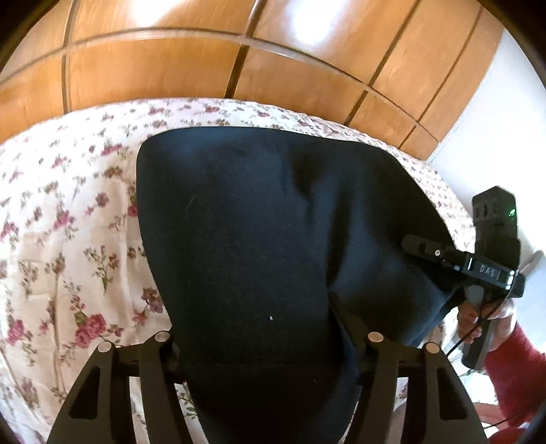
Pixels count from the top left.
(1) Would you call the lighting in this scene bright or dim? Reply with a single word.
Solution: Bright
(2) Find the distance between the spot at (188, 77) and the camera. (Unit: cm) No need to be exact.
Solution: 32cm or so.
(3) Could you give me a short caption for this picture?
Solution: Grippers hold a piece of dark fabric over a flowery cloth.
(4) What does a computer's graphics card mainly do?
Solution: It mainly produces the images shown on the screen.
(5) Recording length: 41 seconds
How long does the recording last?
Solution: The recording lasts 41 seconds.
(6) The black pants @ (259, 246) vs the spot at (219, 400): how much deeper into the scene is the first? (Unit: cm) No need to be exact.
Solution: 5cm.
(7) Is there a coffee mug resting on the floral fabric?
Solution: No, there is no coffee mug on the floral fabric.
